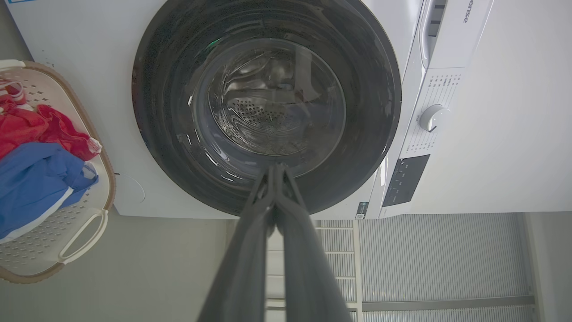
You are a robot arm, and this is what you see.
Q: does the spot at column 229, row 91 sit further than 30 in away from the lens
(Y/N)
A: N
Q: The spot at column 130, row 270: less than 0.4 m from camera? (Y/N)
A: N
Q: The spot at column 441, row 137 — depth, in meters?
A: Roughly 0.496 m
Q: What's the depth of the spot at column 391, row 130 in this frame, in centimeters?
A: Roughly 41.4 cm
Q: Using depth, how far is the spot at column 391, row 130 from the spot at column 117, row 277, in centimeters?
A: Roughly 86.5 cm
